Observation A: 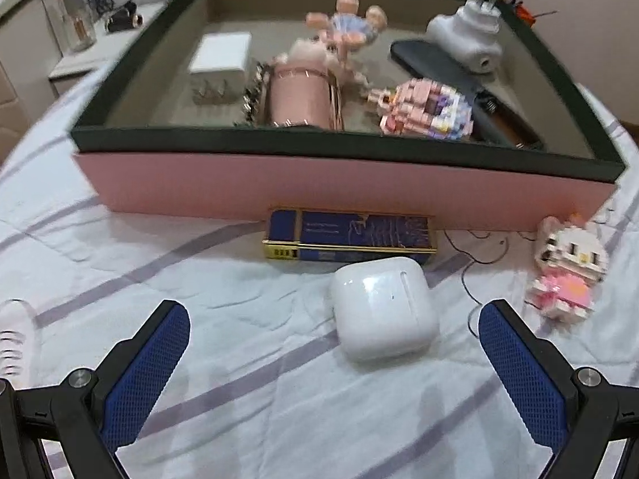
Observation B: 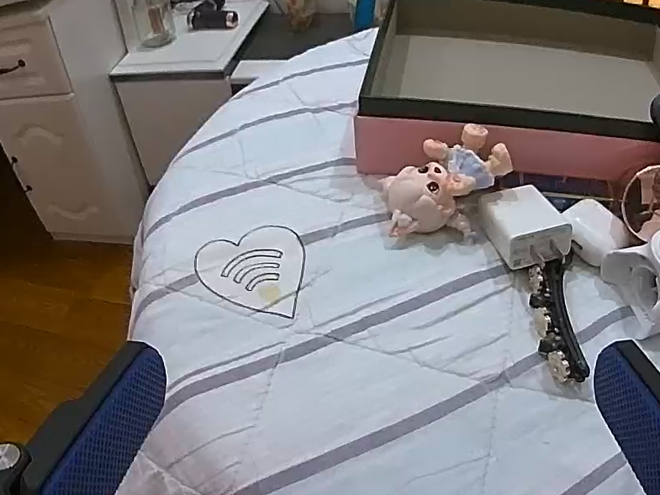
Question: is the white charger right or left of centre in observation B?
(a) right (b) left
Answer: (a) right

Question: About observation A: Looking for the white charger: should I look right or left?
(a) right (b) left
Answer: (b) left

